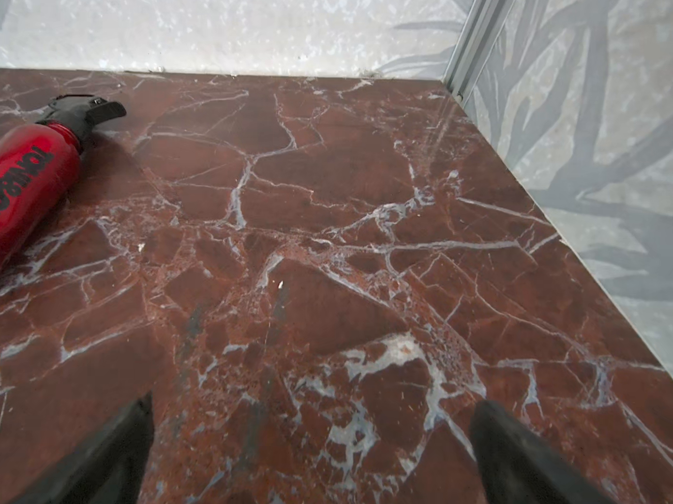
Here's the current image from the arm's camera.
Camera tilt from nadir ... 38 degrees
